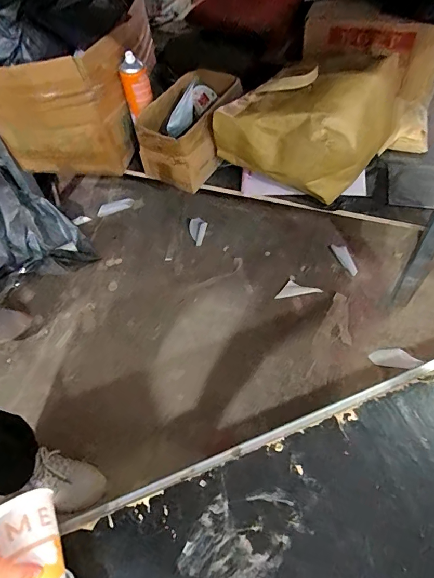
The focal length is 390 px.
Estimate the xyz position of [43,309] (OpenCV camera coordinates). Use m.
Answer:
(-0.489, 0.057, 1.115)

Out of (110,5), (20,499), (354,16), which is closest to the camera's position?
(20,499)

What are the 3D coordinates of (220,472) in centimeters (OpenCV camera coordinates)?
(0.5, 26.8, 57.3)

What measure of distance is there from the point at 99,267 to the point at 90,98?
47.0cm

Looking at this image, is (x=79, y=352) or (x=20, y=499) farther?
(x=79, y=352)

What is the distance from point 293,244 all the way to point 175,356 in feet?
1.652

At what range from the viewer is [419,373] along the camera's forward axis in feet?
2.093

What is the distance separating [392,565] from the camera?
0.498 m

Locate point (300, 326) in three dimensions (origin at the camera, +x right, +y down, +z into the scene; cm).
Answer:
(21.8, 9.7, 102.3)

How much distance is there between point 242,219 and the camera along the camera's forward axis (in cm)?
127.7

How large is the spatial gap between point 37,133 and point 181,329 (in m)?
0.598

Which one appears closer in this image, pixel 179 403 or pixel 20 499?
pixel 20 499

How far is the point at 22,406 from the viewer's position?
3.178ft

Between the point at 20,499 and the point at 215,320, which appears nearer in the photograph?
the point at 20,499

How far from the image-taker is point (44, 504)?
1.730ft

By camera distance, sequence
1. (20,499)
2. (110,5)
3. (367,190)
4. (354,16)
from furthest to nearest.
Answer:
(354,16) > (367,190) > (110,5) > (20,499)

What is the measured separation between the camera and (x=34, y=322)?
1.087 metres

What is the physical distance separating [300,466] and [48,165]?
92.6 centimetres

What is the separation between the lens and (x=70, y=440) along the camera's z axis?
0.900 metres

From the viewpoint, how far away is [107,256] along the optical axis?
122.0 centimetres

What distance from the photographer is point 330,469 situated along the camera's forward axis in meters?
0.571

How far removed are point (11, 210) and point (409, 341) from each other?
1.147 meters

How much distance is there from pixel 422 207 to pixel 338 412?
0.551 meters
